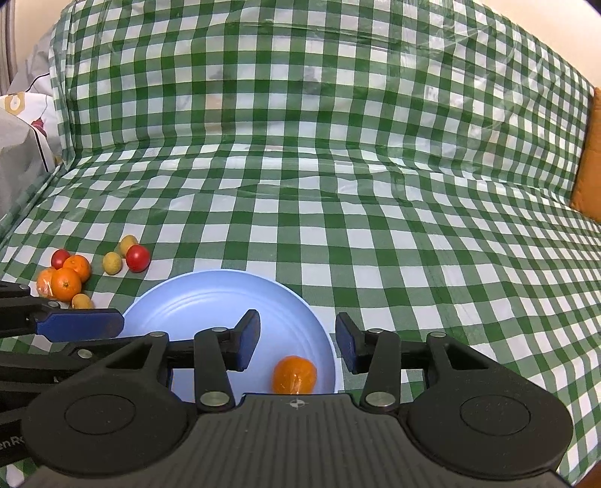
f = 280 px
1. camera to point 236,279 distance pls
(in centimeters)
27.1
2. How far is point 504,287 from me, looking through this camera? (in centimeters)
31.0
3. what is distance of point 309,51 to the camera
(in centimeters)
42.2
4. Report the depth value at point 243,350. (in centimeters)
9.6
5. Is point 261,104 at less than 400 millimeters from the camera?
No.
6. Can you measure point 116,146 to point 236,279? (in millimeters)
463
